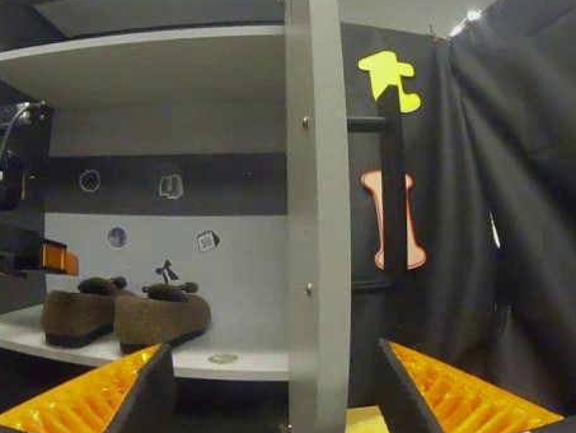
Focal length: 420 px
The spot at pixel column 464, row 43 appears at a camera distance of 121 cm.
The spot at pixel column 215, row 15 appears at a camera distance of 65 cm.
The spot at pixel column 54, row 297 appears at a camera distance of 47 cm.
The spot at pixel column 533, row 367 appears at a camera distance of 88 cm.
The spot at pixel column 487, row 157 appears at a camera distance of 110 cm.
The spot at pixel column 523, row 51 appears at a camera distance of 92 cm.
